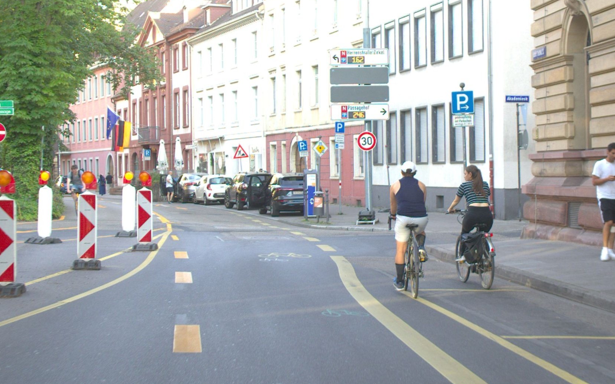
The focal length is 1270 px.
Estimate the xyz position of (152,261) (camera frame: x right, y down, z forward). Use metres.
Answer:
(-2.53, 1.14, 20.80)

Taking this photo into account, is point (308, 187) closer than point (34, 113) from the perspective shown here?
No

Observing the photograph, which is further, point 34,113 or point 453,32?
point 453,32

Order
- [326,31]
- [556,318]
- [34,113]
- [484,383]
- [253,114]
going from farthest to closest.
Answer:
[253,114] → [326,31] → [34,113] → [556,318] → [484,383]

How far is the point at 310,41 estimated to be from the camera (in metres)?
62.3

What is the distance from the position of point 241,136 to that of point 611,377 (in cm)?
6645

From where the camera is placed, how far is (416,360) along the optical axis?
10.5 m

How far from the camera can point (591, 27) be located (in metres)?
24.2

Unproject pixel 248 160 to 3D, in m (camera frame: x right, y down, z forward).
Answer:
(-3.50, -1.88, 75.70)

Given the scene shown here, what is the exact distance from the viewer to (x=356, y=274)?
1910cm

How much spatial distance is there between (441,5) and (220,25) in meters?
34.7

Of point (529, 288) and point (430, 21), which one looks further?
point (430, 21)

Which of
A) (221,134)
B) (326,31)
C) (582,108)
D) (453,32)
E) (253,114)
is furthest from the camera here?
(221,134)

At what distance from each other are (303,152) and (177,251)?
40.3 meters

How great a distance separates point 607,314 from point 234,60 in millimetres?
63496

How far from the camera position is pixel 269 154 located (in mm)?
70925

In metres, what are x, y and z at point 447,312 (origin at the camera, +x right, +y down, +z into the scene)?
(1.54, 1.32, 14.09)

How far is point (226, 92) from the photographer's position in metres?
78.8

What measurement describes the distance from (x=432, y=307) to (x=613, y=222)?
5951mm

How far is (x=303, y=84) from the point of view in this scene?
6341 cm

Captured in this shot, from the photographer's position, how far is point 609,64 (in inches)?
881

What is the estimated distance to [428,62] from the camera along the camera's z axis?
152 feet

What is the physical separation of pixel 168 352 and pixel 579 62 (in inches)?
609
